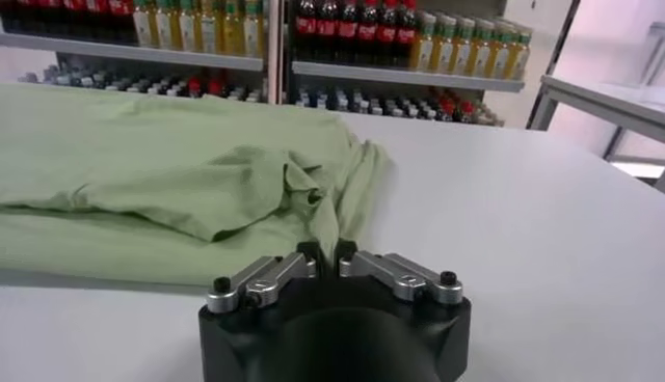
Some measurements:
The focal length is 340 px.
Seen from the camera, of the surface at (x=59, y=22) and the surface at (x=634, y=152) the further one is the surface at (x=634, y=152).
Looking through the camera, the surface at (x=613, y=132) is about 2.20m away.
The camera's distance to the surface at (x=629, y=155) comes out to 2.28m.
A string stretched from the surface at (x=531, y=123) to the surface at (x=247, y=35) would measure 1.06m.
As far as I can tell, the surface at (x=247, y=35) is 1.11m from the camera.
